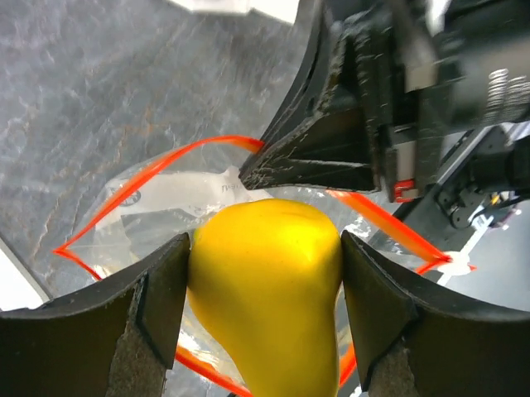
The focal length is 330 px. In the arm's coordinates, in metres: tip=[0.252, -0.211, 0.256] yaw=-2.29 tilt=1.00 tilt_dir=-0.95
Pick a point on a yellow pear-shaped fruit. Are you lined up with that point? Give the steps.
Yellow pear-shaped fruit: at (266, 260)
Going straight down, the gripper lands at: (266, 240)
Offset right in the image ~ -0.010 m
Offset up in the image ~ -0.006 m
Image right, in the arm's axes = (cos(yaw), sin(yaw)) = (cos(-2.29), sin(-2.29)) = (-0.659, -0.752)
Image up, in the arm's axes = (-sin(yaw), cos(yaw)) = (0.752, -0.659)
Move = offset right * image right + offset up * image up = -0.010 * (-0.659, -0.752) + (-0.006) * (0.752, -0.659) = (0.002, 0.011) m
Goal = tip + move = (0.252, -0.211) + (0.002, 0.011) = (0.254, -0.200) m
Length of the move = sqrt(0.002**2 + 0.011**2) = 0.011 m
Lined up (within 0.02 m)? 0.011 < 0.02, so yes
